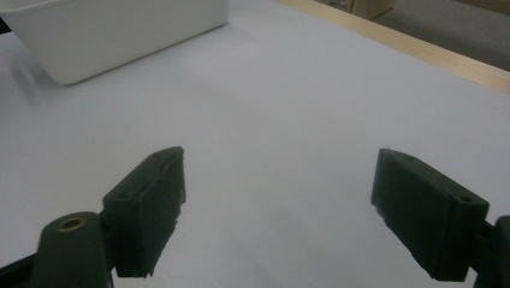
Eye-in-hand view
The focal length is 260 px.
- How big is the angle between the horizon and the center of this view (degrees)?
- 50°
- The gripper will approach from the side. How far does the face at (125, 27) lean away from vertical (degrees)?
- 1°
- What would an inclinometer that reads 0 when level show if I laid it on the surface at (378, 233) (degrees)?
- 0°
